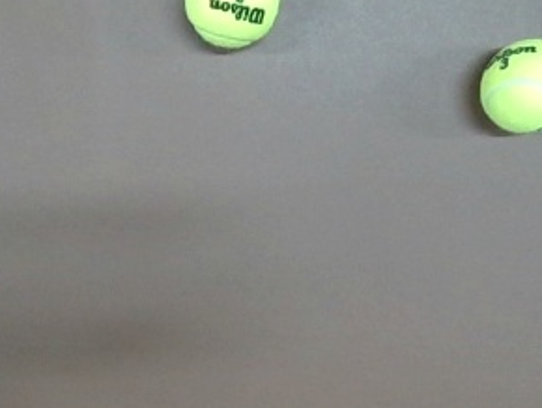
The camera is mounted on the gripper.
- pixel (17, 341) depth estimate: 0.60 meters.
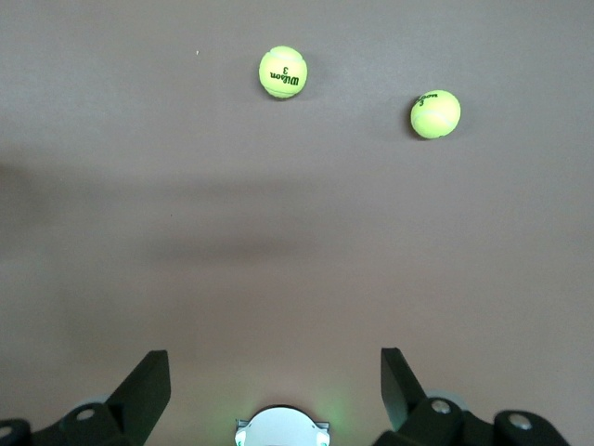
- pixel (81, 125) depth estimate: 0.57 meters.
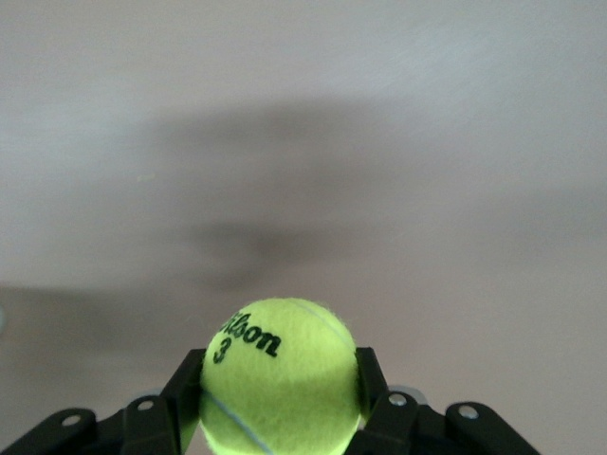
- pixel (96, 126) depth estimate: 0.32 meters.
